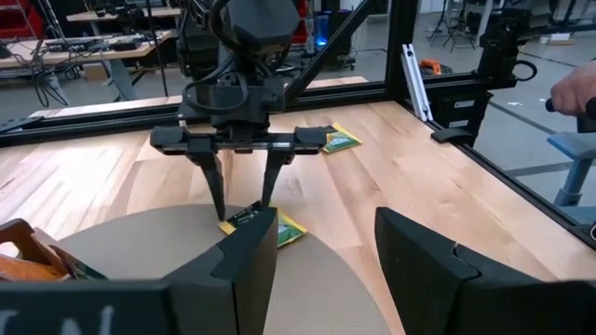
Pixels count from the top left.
**Find the gripper-frame vertical offset from the pointing axis to the yellow-green packet @ 291,231. (in cm)**
10.7 cm down

**For alignment with the yellow-green packet @ 291,231, is a left correction of the hand required? Write 1 for yes and 0 for no.**
1

**How far does the hand need to go straight ahead to be even with the yellow-green packet @ 291,231? (in cm)**
about 16.9 cm

